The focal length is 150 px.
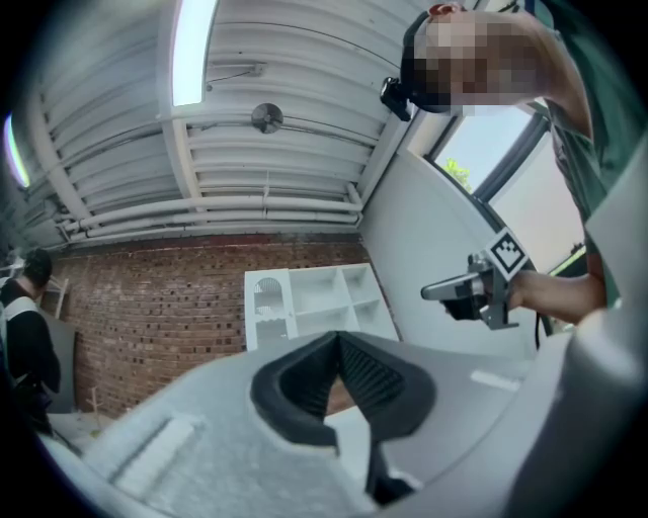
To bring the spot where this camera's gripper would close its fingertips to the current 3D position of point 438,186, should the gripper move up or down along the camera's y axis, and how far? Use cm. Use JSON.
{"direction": "up", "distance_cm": 58.1}

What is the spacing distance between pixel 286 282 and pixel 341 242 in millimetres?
976

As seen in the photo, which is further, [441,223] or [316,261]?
[316,261]

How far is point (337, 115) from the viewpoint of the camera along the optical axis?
1.01m

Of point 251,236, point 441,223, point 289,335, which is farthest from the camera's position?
point 251,236

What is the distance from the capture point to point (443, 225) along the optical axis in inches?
38.04

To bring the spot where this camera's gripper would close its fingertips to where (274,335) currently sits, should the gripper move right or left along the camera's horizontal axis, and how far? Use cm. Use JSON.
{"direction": "left", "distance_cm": 32.8}

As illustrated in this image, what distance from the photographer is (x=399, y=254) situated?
141.1 centimetres

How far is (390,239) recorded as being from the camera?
4.947 feet

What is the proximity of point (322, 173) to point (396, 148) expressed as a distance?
775 millimetres

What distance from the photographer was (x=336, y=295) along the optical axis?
1.25 metres

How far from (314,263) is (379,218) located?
2.853ft

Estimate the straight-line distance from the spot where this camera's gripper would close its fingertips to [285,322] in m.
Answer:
0.88

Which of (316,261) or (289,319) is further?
(316,261)

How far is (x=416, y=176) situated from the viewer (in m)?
1.11

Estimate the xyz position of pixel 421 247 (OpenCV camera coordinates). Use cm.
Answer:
(79.4, -9.2, 117.1)

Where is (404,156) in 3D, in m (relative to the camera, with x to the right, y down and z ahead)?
(0.686, -0.912, 1.132)

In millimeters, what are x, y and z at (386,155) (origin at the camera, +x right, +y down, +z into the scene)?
(551, -970, 1228)

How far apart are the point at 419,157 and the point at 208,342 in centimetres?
224.7

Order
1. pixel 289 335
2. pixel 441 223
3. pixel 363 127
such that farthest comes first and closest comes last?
1. pixel 363 127
2. pixel 441 223
3. pixel 289 335

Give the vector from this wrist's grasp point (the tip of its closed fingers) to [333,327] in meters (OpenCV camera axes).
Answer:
(0.041, 0.501, 1.050)

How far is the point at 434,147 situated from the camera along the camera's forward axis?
1073 mm

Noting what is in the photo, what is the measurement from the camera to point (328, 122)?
104.9 cm

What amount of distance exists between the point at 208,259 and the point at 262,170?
3.266ft

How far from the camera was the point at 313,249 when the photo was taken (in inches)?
63.91

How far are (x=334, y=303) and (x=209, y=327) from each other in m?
1.04
